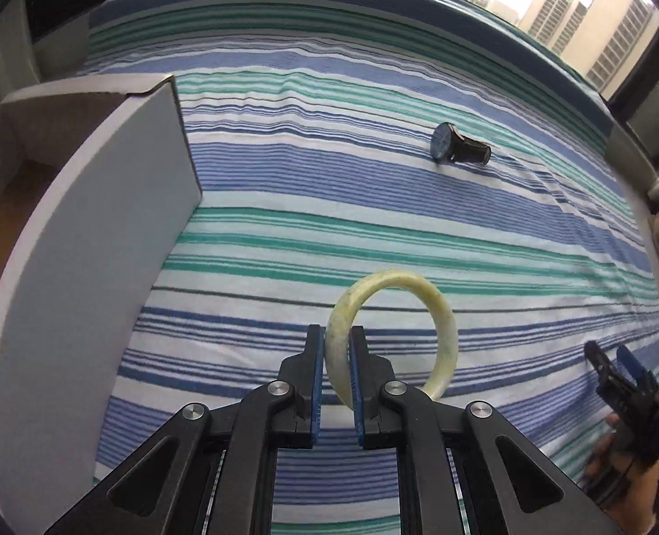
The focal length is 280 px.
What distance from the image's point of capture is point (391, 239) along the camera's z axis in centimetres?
19.5

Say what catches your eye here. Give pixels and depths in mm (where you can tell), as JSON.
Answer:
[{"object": "open white cardboard box", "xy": [97, 217], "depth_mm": 90}, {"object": "dark wristwatch", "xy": [460, 144], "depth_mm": 221}, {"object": "pale yellow-green bangle", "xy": [442, 321]}]

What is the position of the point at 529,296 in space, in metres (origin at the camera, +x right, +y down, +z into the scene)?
(0.174, 0.026, 0.196)

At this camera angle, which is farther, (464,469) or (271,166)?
(271,166)

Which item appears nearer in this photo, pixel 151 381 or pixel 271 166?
pixel 151 381

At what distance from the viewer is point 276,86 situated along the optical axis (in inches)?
10.10

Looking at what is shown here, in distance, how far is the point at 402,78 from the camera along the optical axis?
1.020ft

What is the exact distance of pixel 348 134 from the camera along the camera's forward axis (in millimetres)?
235

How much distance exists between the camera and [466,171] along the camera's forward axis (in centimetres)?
24.5

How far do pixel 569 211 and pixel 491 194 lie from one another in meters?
0.157

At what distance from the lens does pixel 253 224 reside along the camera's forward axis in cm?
18.1

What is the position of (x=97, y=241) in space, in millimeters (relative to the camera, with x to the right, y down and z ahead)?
(-106, -12, 94)

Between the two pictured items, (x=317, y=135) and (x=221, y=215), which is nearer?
(x=221, y=215)

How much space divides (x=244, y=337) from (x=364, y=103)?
26.1 centimetres

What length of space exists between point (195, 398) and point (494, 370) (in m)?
0.196

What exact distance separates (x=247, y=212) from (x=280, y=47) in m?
0.303

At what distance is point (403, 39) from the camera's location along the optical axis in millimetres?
346

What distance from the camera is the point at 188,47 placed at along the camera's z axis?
288 mm
